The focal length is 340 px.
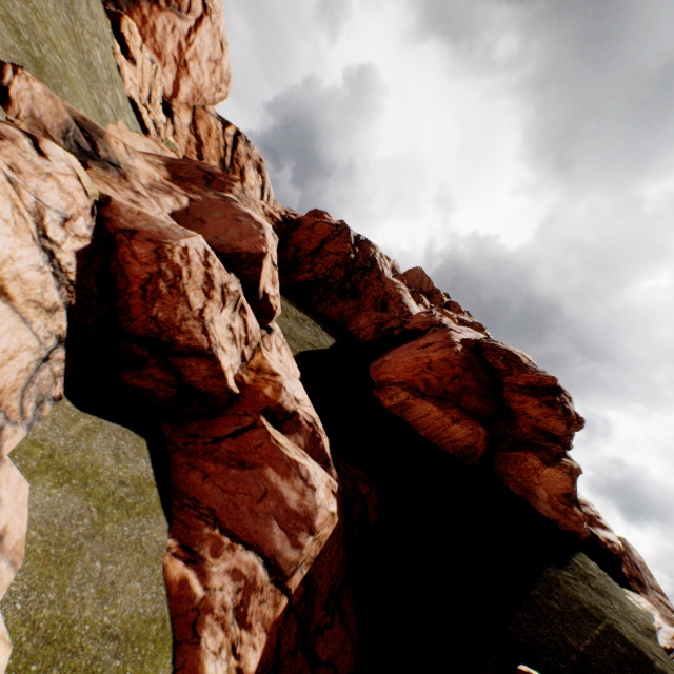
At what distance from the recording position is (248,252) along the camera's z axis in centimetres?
1305

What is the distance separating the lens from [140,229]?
9.64 metres

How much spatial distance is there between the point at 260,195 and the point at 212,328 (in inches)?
2232

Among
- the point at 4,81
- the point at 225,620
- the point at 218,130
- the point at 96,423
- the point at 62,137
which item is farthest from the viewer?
the point at 218,130

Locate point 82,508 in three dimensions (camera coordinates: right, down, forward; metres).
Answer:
(-5.36, 3.61, 7.11)

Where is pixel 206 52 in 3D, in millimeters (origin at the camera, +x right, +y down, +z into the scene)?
(-17813, -39016, 46156)

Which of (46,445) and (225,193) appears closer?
(46,445)

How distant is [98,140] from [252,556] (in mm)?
14632

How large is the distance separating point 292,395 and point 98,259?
7.75 meters

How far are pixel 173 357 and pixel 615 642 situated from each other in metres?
18.0

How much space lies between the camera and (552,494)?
17.7 metres

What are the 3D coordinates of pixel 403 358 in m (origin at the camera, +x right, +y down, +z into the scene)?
(4.75, 1.53, 23.94)

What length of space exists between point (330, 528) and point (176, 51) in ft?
188

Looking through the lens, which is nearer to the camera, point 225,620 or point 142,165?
point 225,620

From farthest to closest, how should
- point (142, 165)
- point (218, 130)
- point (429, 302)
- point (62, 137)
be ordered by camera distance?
point (429, 302), point (218, 130), point (142, 165), point (62, 137)

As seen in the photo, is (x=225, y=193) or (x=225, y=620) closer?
(x=225, y=620)

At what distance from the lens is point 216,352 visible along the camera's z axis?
35.7 feet

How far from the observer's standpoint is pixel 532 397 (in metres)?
20.8

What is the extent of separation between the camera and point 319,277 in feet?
113

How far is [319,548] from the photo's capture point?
10312 mm

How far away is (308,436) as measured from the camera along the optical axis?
12.8 meters

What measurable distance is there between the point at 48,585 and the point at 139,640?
82.0 inches

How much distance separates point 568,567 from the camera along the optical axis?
1475 cm
